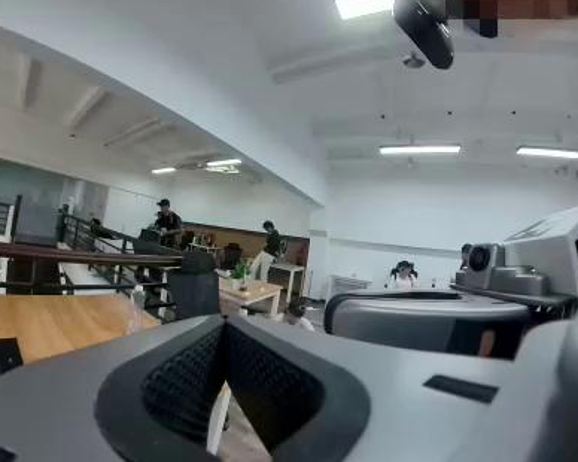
Question: Of the surface at 52,353 and the surface at 417,167, which is a longer way from the camera? Answer in a sentence.
Answer: The surface at 417,167 is the farther one.

Question: Checking: how far is the surface at 194,289 from my camera right now? Tell me briefly.
Answer: 149 centimetres or so.

Question: Is the surface at 411,178 nearer the camera than the surface at 325,109 is? Return a boolean.
Answer: False

Question: Let me know the depth of the surface at 382,140. Tell me briefly.
Answer: About 364 centimetres.

Question: How much distance separates the camera from the surface at 359,164? Tell me briefly.
Answer: 428 centimetres or so.

